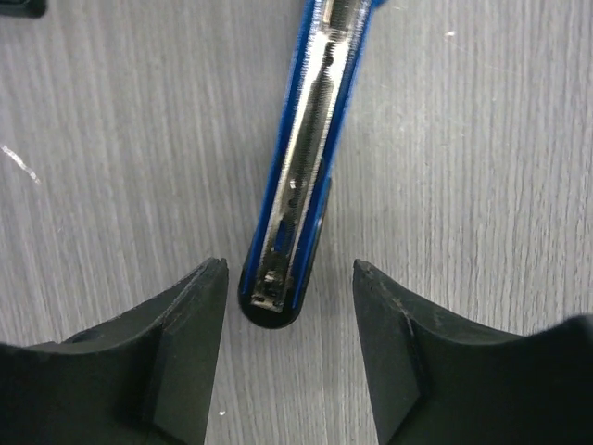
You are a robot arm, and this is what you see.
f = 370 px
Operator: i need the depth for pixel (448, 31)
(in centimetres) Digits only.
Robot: 14.8
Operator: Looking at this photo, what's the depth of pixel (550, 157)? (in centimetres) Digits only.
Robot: 15.5
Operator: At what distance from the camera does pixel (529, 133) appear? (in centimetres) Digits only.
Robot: 15.3
